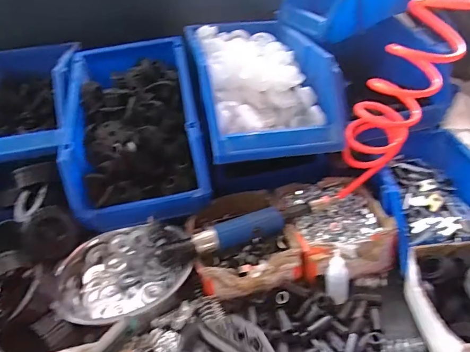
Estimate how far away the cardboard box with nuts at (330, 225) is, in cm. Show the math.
Edges: (294, 183), (376, 275)
True span ≈ 18.3 cm
Span in pixels = √((376 - 294)² + (275 - 183)²) = 123 px
Focal length ≈ 390 px
Distance = focal length × true span / span in pixels = 390 × 18.3 / 123 = 58.0 cm
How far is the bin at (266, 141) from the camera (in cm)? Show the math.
Edges: (200, 92), (345, 92)
True span ≈ 24.9 cm
Span in pixels = 345 - 200 = 145 px
Distance = focal length × true span / span in pixels = 390 × 24.9 / 145 = 67.0 cm
